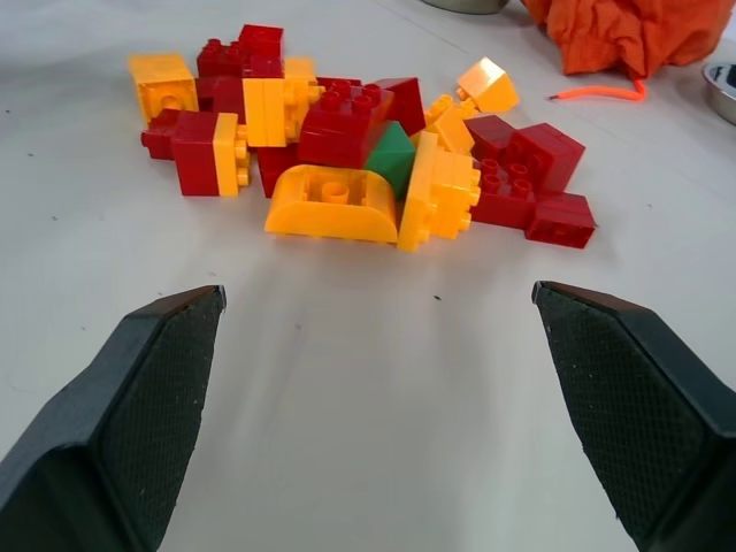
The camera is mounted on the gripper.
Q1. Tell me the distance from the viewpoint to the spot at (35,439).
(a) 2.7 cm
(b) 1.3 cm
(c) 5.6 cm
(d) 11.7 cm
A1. c

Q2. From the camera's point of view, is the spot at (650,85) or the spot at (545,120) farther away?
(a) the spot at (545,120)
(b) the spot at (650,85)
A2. b

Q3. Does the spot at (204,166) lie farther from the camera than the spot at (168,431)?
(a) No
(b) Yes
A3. b

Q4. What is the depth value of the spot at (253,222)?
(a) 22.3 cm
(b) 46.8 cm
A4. a

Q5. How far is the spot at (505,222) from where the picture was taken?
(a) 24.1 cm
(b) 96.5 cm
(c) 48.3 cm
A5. a

